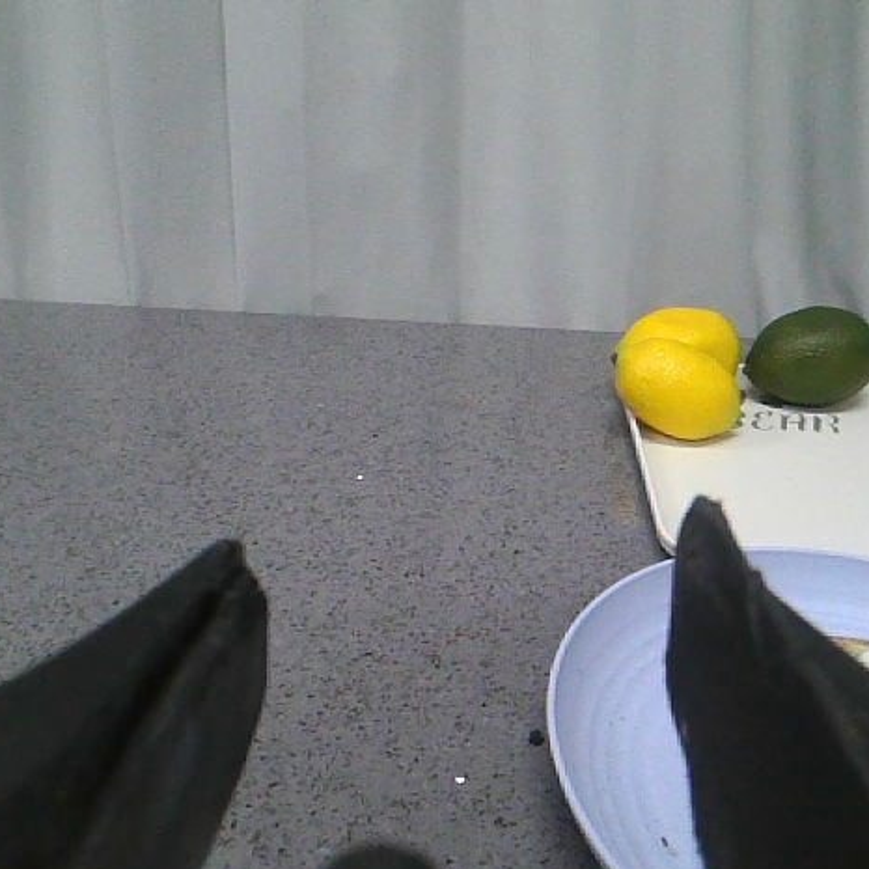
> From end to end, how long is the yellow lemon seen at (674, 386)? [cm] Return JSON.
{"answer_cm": 8.1}
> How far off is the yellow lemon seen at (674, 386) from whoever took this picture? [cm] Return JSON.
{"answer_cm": 54.4}
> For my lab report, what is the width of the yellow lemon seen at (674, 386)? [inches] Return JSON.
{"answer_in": 2.1}
